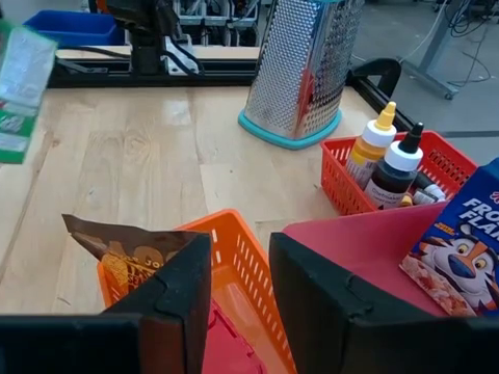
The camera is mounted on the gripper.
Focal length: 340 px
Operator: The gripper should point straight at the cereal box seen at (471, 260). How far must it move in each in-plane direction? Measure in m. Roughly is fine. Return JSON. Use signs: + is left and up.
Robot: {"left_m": -0.19, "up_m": -0.08}
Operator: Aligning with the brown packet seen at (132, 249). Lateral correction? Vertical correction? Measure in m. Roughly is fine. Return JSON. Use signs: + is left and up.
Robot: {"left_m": 0.05, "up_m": -0.04}
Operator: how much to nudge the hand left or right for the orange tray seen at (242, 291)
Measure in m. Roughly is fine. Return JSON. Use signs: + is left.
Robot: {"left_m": -0.02}
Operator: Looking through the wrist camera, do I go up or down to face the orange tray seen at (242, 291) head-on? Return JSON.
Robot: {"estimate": "down"}
